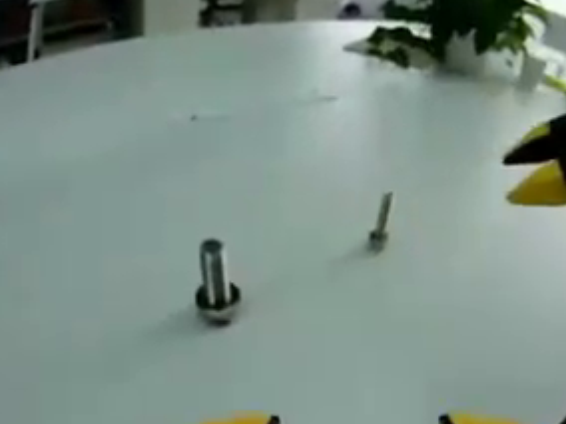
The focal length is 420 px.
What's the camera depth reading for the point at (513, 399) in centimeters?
The depth is 26.2 cm.

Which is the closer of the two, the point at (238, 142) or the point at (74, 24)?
The closer one is the point at (238, 142).

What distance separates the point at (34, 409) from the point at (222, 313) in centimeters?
My estimate is 16.7 cm.

